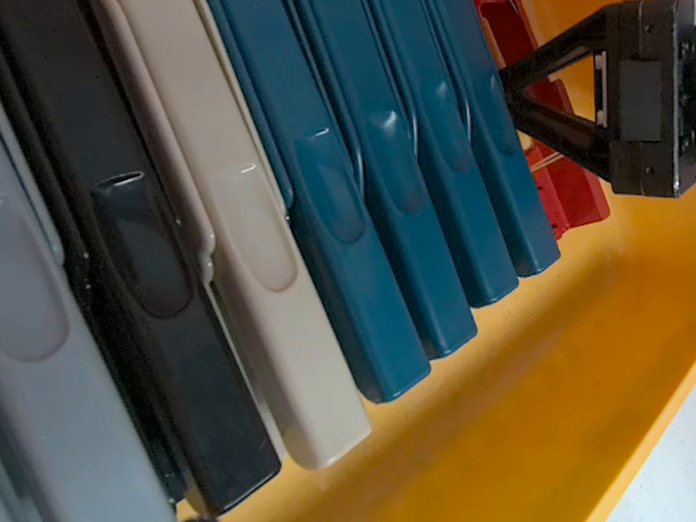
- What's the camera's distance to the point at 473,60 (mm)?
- approximately 263 mm
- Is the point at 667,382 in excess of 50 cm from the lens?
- no
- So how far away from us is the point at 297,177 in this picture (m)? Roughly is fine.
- approximately 0.21 m
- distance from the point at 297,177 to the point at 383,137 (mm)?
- approximately 36 mm
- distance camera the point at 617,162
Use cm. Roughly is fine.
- approximately 23 cm
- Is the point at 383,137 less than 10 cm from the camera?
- no
